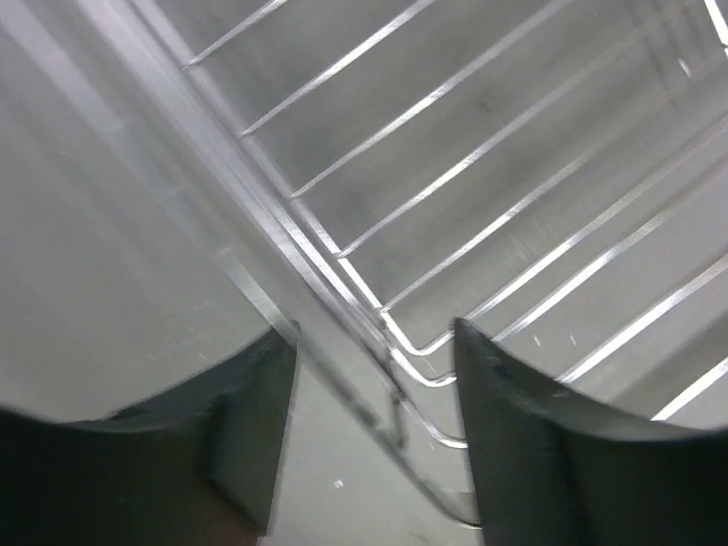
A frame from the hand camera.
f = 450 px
### How far away from the viewer does the spot at pixel <387, 288> sit in centimeters?
21.6

### Any idea how far the spot at pixel <396, 275> is from the spot at pixel <87, 193> in centimeters?
13.9

### What is the true 3D distance from the spot at pixel <431, 234> to the spot at pixel <148, 294> in centimeters?
13.2

### What's the range from the camera to the spot at pixel <471, 505> in centimeters?
25.1

